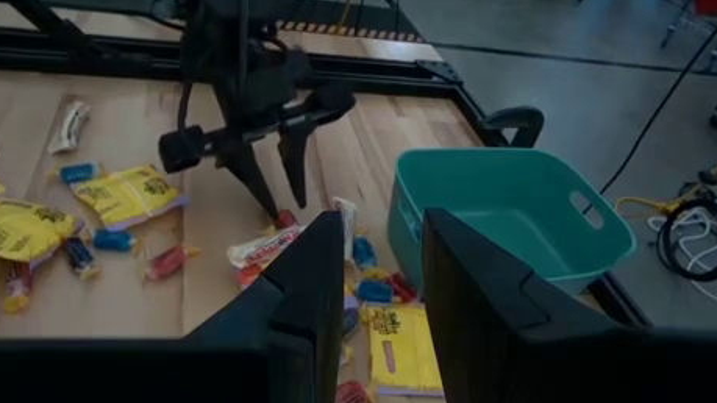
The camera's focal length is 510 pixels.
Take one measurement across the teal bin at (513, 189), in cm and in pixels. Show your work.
True size ~ 21.8 cm
Edges: (390, 216), (625, 224)
Size in pixels = sqrt((625 - 390)**2 + (224 - 216)**2) = 235 px
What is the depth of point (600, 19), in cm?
416.3
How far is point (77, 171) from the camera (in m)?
0.476
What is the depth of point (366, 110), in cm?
68.8
